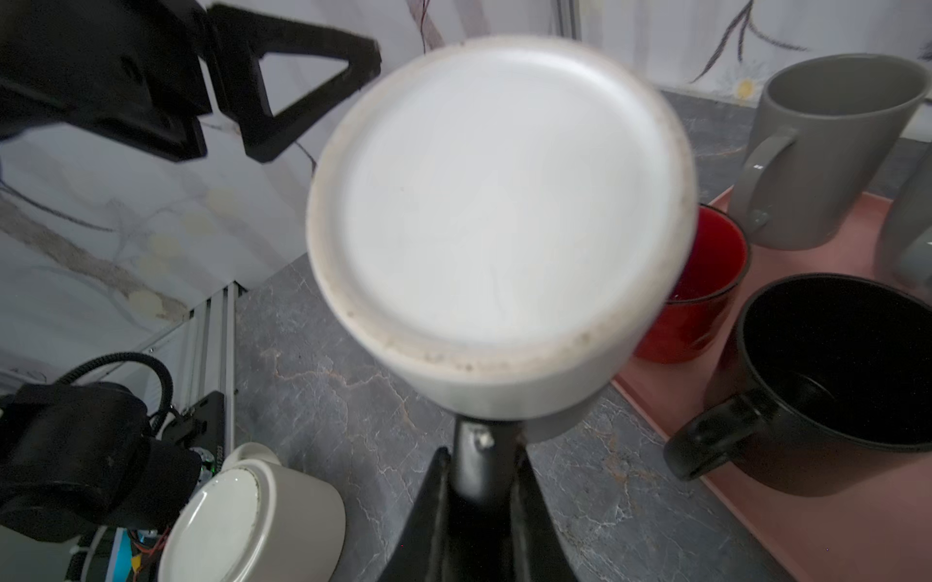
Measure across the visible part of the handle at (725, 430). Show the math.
True span ≈ 5.2 cm
Edges: (667, 464), (759, 411)
Span in pixels = √((759 - 667)² + (464 - 411)²) = 106 px
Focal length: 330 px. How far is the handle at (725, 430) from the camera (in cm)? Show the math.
Distance from the camera = focal length × true span / span in pixels = 330 × 5.2 / 106 = 16.2 cm
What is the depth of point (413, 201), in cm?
6.1
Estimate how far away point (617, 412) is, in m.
0.251
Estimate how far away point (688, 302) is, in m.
0.192
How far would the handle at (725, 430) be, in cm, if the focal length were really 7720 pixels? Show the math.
Distance from the camera = focal length × true span / span in pixels = 7720 × 5.2 / 106 = 378.7 cm
